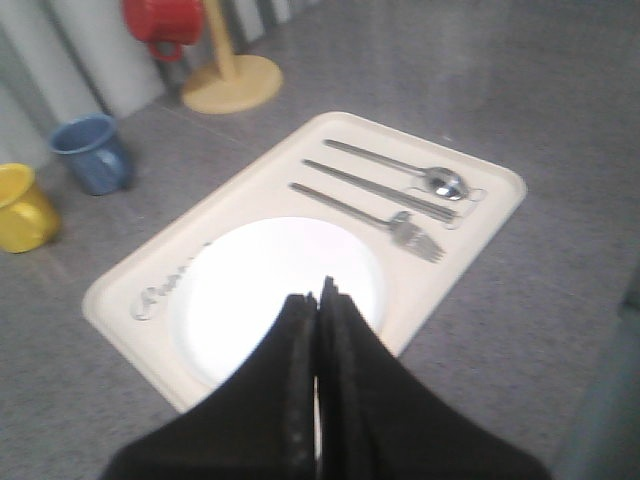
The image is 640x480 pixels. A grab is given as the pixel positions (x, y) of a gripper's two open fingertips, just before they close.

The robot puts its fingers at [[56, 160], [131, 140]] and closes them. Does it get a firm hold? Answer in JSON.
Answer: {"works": true}

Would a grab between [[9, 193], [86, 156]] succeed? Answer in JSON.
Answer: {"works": false, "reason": "slips"}

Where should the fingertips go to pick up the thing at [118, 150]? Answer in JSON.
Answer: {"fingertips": [[54, 170], [130, 138]]}

